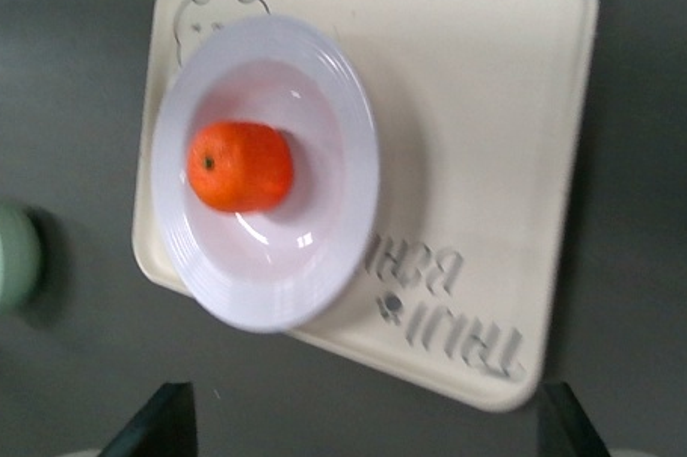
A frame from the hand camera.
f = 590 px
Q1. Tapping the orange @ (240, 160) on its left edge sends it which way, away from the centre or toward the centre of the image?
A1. Toward the centre.

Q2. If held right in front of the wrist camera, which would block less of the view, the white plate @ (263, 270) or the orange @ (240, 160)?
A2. The orange.

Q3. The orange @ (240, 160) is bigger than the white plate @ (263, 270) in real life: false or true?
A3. False.

